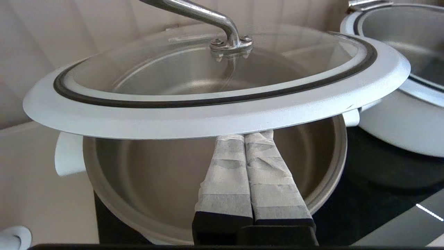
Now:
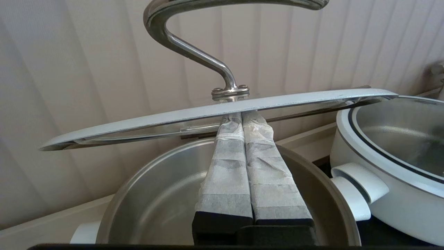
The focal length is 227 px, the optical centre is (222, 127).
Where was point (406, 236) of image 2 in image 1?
[387, 145]
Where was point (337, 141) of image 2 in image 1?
[337, 52]
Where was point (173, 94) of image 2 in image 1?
out of view
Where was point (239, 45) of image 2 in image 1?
out of view
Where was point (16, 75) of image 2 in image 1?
out of view
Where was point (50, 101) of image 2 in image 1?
out of view
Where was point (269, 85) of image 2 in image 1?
out of view
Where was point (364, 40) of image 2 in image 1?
out of view
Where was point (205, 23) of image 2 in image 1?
out of view
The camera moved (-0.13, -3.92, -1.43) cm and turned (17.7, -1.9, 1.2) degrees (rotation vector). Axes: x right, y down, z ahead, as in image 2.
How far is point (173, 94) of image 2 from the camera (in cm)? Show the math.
Same point in image 1: out of view, so can't triangulate
Estimated depth ≈ 42.7 cm
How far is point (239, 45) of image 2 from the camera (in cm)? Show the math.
Same point in image 1: out of view, so can't triangulate
Estimated depth ≈ 43.0 cm
